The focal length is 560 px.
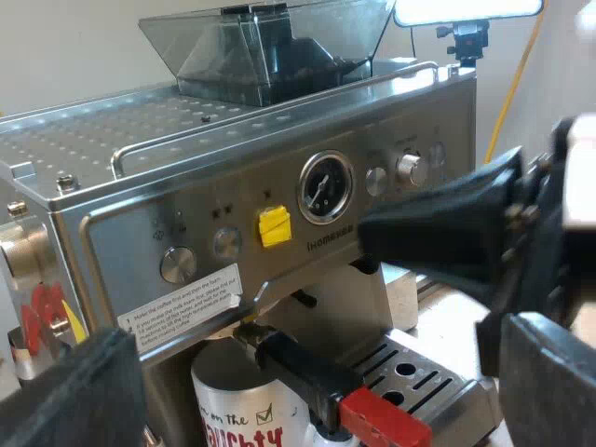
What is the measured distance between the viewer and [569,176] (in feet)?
0.671

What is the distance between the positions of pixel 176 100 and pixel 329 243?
18.2 centimetres

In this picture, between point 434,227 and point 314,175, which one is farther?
point 314,175

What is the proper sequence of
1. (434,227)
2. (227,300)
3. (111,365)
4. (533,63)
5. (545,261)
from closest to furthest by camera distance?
(111,365), (545,261), (434,227), (227,300), (533,63)

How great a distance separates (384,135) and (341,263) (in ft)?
0.284

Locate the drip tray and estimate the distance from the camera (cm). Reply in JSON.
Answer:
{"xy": [425, 364], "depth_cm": 53.3}

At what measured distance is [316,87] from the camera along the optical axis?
0.393 m

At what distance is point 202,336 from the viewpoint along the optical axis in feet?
1.011

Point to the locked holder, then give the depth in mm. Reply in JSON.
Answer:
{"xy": [303, 368], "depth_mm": 319}

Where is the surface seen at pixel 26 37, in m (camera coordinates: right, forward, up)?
(-0.352, 0.718, 0.253)

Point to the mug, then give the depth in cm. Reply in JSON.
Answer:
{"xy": [240, 415], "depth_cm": 39.2}

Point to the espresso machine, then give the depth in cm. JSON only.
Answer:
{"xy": [233, 169], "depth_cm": 29.4}

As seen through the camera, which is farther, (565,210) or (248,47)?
(248,47)

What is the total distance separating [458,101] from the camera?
40.0 centimetres

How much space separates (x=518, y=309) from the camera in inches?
7.43

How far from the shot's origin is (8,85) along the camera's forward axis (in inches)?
28.46

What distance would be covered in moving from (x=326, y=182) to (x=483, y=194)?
12.8 cm

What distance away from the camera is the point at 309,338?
0.514 m

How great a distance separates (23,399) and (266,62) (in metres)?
0.304

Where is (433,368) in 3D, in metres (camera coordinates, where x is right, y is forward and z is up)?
(0.119, 0.527, -0.122)

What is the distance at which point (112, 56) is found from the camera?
2.591 ft
